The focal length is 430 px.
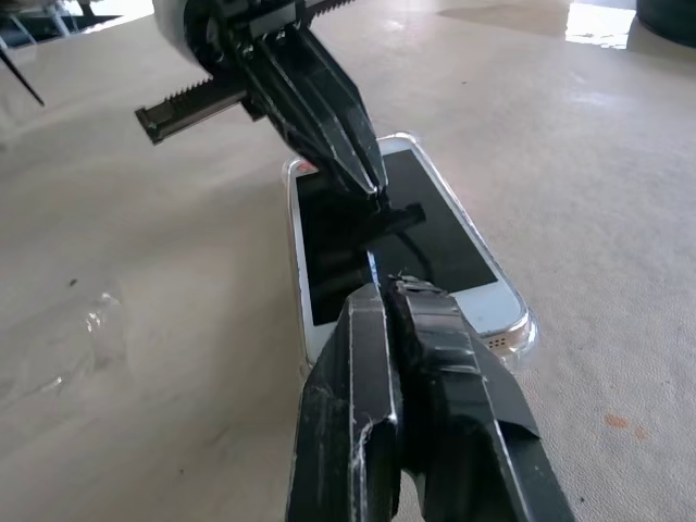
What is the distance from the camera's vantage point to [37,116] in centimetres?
31.0

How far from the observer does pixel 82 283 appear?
16.7 centimetres

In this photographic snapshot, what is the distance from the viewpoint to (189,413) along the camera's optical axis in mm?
119

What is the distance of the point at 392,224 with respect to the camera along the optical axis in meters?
0.146

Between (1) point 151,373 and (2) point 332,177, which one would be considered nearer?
(1) point 151,373

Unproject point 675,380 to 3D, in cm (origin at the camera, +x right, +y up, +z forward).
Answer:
(8.0, -2.9, 10.2)

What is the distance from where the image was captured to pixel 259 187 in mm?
190

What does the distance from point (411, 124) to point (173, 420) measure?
0.164m

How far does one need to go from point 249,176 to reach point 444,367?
0.157 m

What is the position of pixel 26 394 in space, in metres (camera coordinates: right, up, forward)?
(-0.099, -0.042, 0.132)

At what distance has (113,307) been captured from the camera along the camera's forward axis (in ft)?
0.506

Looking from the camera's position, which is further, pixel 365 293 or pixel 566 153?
pixel 566 153

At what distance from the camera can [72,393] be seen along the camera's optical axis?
130 mm

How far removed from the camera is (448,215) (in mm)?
146

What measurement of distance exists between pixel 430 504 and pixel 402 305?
1.27 inches

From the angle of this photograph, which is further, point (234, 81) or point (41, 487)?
point (234, 81)

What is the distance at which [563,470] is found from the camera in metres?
0.093

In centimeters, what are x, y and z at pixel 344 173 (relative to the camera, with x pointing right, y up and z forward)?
(0.1, 2.9, 14.6)

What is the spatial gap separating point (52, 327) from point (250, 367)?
0.263ft

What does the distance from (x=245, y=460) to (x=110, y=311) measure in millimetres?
82

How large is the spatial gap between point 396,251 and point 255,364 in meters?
0.056

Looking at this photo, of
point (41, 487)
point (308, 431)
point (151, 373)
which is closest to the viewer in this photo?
point (308, 431)

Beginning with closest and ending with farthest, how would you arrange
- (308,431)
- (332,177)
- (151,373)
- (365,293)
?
(308,431)
(365,293)
(151,373)
(332,177)
